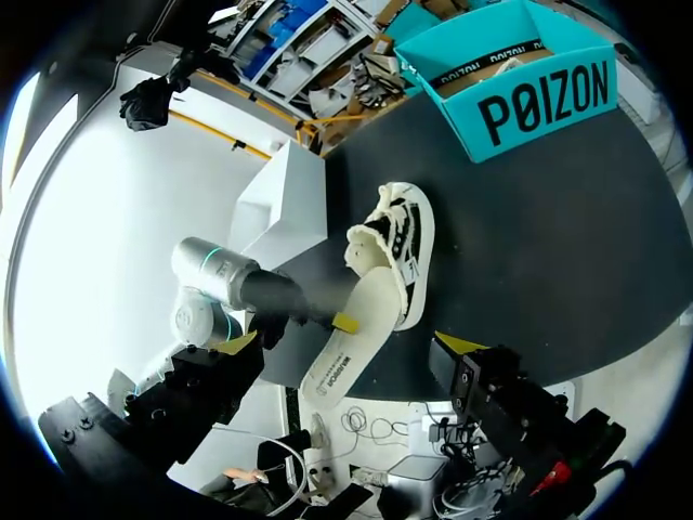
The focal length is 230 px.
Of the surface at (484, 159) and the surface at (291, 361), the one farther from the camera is the surface at (291, 361).
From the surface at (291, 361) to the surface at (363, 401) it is 92.4 centimetres.
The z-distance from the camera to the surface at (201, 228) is 143.3 centimetres.
